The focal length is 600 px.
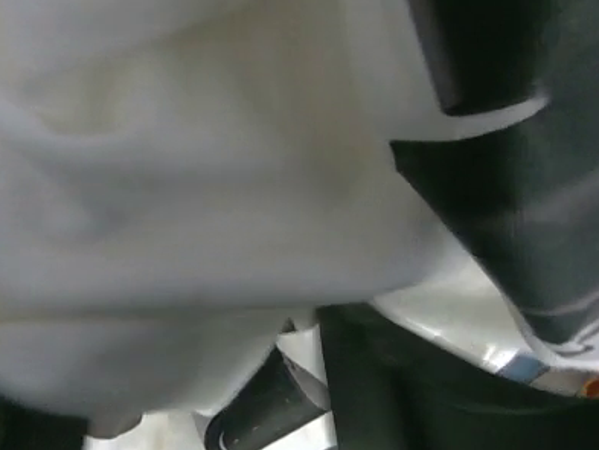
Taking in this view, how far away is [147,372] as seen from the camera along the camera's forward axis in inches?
3.79

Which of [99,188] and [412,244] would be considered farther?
[412,244]

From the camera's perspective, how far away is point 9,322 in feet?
0.27

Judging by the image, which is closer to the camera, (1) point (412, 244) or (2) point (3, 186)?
(2) point (3, 186)

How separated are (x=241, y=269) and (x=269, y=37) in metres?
0.04

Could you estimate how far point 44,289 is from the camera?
82 mm

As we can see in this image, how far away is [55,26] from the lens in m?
0.08

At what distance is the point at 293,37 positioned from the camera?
0.317 feet

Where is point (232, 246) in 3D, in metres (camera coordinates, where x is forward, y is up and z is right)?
(0.093, -0.003, -0.011)

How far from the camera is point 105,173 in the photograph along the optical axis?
0.273 feet

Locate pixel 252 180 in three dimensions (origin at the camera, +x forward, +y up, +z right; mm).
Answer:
(93, 7, -8)

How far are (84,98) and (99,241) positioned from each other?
0.069 feet

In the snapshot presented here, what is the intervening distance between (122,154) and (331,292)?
41 millimetres

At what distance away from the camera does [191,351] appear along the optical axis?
10.0cm

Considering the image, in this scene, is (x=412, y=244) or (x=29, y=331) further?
(x=412, y=244)

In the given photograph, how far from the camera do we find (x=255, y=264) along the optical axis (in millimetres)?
94

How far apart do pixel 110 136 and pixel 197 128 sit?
0.042 feet

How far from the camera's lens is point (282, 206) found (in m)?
0.10

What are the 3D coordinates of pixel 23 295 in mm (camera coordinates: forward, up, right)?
(82, -10, -40)

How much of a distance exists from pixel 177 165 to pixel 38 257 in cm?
2.4

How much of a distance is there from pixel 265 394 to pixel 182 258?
10.1 centimetres
